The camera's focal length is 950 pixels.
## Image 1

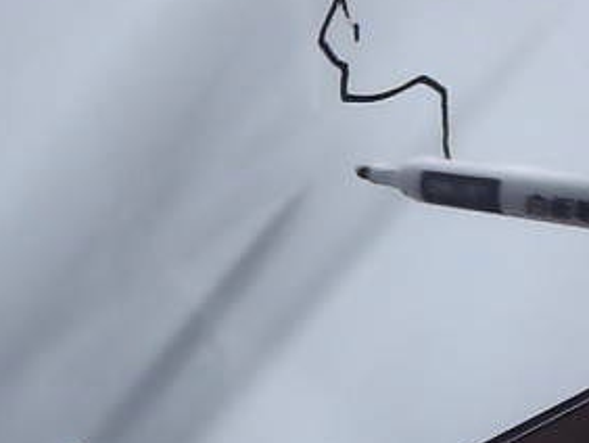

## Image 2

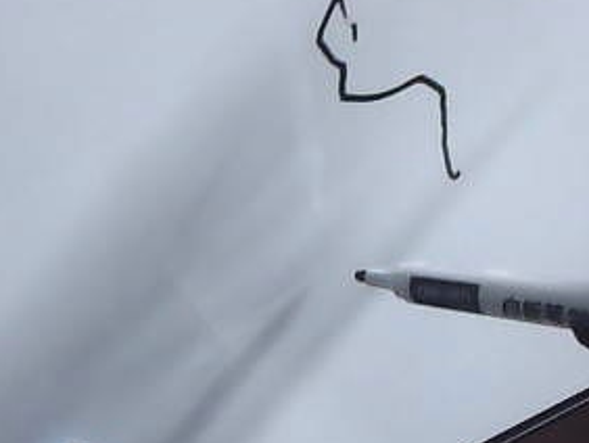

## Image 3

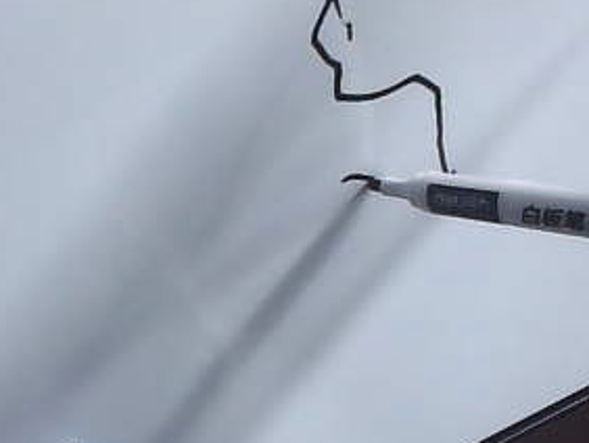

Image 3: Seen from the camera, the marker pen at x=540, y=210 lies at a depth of 30.0 centimetres.
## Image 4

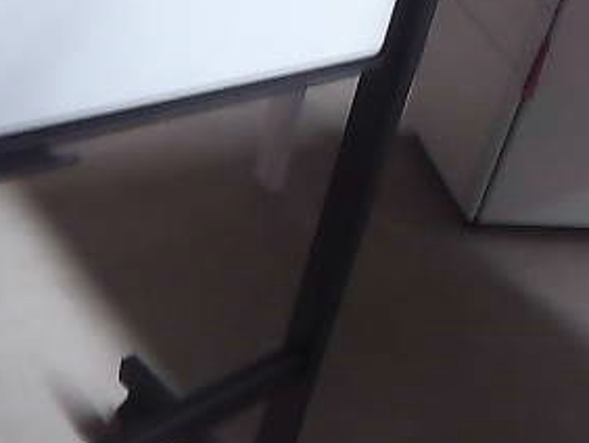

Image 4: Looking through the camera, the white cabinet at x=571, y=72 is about 164.2 centimetres away.
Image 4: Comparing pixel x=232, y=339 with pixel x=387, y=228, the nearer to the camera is pixel x=232, y=339.
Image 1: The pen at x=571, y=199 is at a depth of 26.5 centimetres.
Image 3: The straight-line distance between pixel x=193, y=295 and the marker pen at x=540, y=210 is 12.5 centimetres.
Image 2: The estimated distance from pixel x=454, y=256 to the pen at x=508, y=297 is 11.0 centimetres.
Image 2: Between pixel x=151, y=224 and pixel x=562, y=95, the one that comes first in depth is pixel x=151, y=224.
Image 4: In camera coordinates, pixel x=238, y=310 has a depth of 153.5 centimetres.
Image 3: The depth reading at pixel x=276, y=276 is 36.0 centimetres.
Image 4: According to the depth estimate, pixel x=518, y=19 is 163.9 centimetres from the camera.
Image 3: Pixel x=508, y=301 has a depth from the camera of 45.9 centimetres.
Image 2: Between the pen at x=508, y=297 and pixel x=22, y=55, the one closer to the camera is pixel x=22, y=55.
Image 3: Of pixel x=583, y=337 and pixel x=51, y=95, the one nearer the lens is pixel x=51, y=95.
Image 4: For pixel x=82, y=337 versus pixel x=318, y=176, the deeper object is pixel x=318, y=176.
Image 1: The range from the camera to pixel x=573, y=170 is 42.0 centimetres.
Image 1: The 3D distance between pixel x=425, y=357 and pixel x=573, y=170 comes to 11.0 centimetres.
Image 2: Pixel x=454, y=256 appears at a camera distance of 41.3 centimetres.
